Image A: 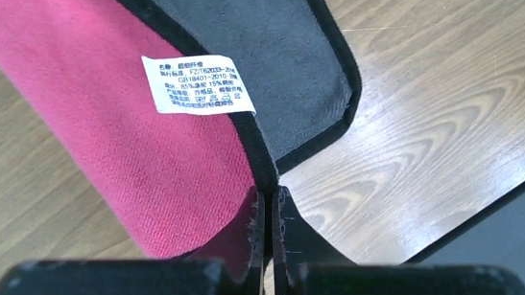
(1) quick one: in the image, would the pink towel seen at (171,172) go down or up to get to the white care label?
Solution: up
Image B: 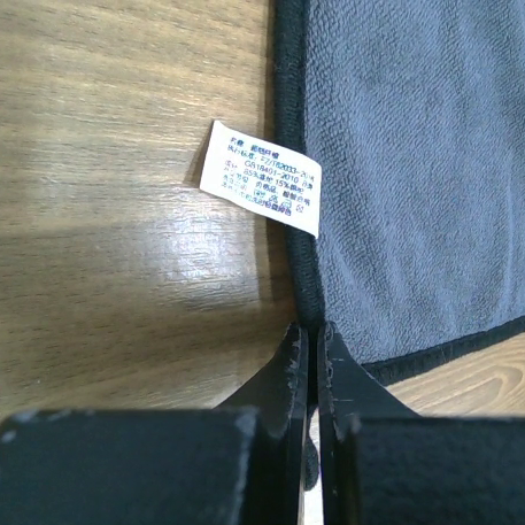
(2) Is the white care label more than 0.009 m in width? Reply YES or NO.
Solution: YES
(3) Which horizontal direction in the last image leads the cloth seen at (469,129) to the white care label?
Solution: left
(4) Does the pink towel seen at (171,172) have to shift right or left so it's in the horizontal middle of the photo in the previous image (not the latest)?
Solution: right
